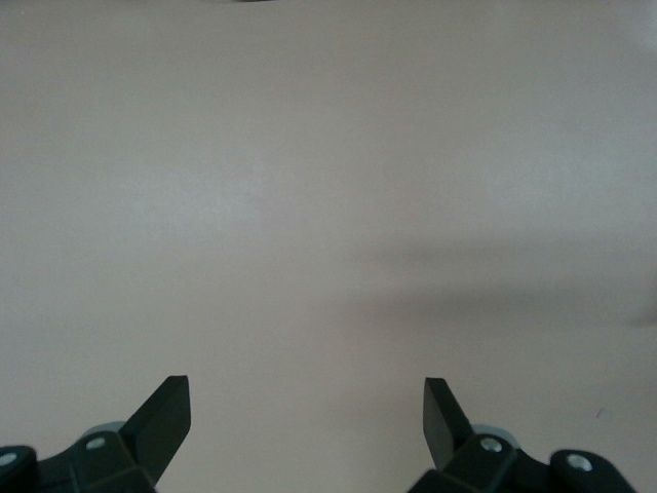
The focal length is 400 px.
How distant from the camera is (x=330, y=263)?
2.068 feet

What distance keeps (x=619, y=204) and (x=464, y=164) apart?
0.256 meters

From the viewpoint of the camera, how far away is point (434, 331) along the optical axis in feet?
2.101

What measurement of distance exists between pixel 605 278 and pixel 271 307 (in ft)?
1.763

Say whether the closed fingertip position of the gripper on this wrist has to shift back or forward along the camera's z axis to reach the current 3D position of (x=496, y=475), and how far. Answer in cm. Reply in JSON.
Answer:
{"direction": "back", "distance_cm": 7.1}

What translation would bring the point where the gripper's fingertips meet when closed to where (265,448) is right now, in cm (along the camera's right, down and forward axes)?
(-10.0, 26.5, 49.2)

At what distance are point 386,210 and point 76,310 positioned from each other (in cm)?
52.2

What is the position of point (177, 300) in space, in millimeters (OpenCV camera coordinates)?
(-247, 79, 635)

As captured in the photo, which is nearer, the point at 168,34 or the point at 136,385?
the point at 168,34

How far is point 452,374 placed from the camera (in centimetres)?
64.6

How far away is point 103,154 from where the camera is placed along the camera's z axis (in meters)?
0.615

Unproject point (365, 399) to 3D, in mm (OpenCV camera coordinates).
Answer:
(56, 242, 650)

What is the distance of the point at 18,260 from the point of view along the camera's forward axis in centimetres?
62.8

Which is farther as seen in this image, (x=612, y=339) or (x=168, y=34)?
(x=612, y=339)

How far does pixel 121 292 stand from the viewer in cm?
63.3

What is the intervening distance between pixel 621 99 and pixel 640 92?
0.029 meters

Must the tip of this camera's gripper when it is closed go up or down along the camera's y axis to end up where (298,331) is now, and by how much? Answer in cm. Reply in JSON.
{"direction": "down", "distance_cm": 6.7}

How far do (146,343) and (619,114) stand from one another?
0.831 meters

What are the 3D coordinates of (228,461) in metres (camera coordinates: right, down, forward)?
(-0.172, 0.351, 0.658)

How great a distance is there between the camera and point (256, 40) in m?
0.602

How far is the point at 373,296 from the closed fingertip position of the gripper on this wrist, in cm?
47.7

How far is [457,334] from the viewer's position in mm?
641

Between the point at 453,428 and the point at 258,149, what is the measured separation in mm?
562

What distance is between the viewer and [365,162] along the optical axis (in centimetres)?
61.8
